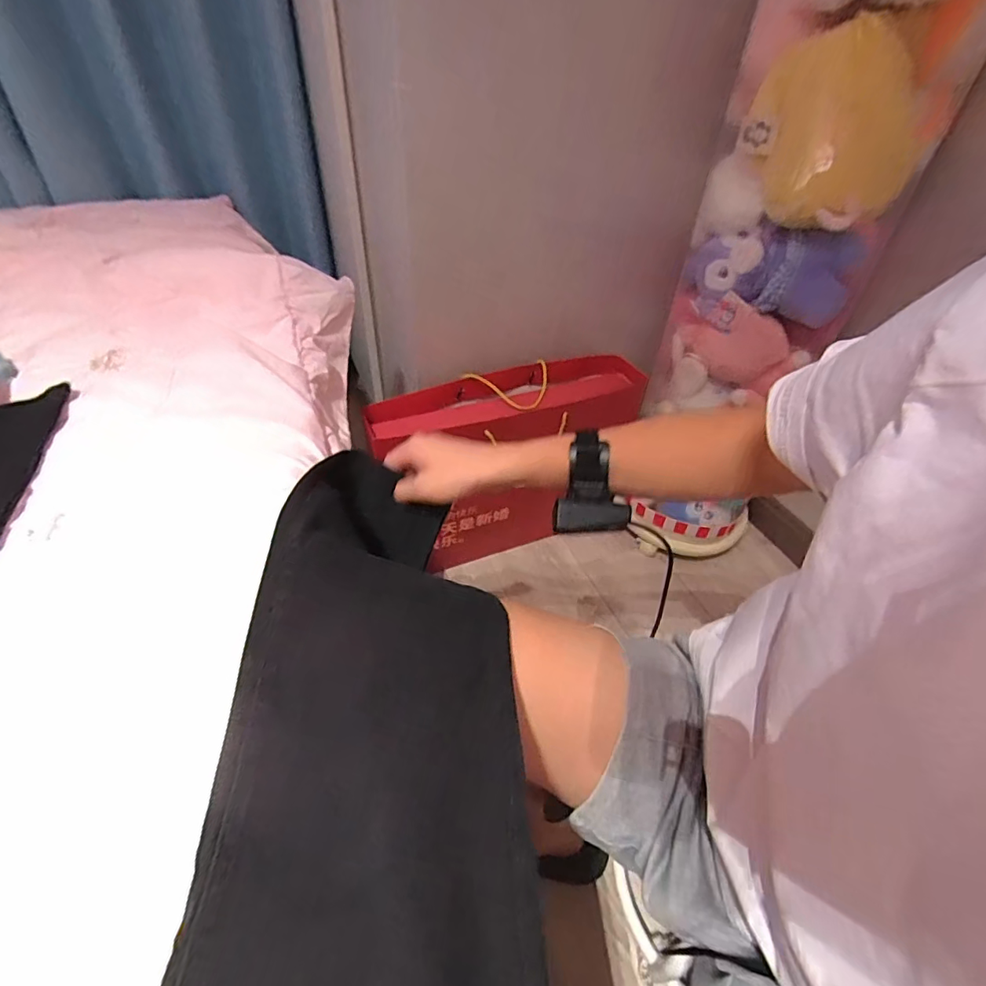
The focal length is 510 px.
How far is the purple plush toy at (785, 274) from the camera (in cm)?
71.7
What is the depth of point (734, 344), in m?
0.765
